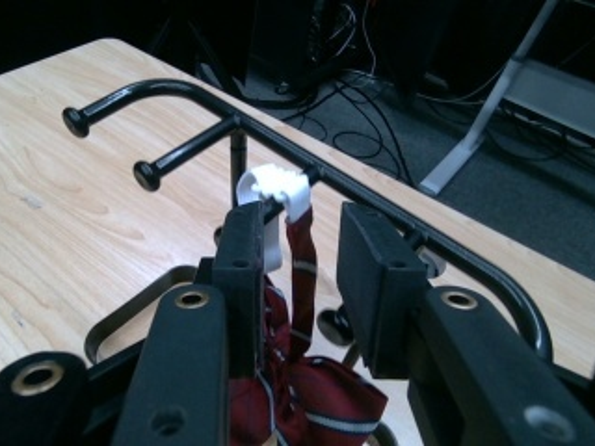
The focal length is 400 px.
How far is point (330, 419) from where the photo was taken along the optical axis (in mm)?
199

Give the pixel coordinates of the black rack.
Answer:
(395, 210)

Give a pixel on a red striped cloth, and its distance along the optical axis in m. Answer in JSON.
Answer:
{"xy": [304, 394], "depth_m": 0.212}

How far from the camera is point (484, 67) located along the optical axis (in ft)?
5.535

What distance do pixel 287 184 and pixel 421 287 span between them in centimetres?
7.2

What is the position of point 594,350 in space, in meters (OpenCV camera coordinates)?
(0.242, 0.104, 0.347)

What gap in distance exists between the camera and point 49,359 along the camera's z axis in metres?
0.058

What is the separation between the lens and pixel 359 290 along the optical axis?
0.299 feet

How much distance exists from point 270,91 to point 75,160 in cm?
137.4

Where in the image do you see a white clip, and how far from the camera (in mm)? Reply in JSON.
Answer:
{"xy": [274, 186], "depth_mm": 142}

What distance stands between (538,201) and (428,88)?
28.16 inches

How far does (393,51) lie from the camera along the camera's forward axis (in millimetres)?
1663

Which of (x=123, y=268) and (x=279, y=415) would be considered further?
(x=123, y=268)

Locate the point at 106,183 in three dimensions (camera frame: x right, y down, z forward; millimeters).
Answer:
(-192, -40, 393)

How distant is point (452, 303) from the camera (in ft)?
0.237

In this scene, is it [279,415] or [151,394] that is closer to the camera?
[151,394]

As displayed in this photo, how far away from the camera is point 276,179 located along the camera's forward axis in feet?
0.474

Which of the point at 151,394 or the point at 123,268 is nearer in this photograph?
the point at 151,394

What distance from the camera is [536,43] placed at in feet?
4.448

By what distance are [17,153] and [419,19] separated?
4.637ft
